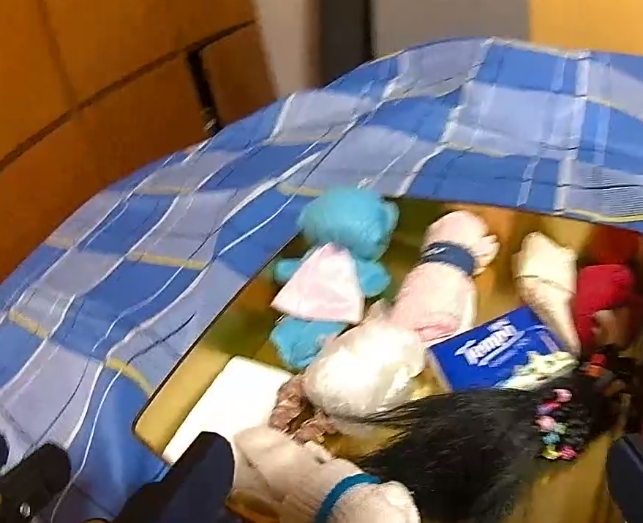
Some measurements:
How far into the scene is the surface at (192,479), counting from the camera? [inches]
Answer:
Approx. 3.5 in
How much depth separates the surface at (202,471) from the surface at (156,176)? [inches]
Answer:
Approx. 27.2 in
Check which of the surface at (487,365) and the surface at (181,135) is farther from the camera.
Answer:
The surface at (181,135)
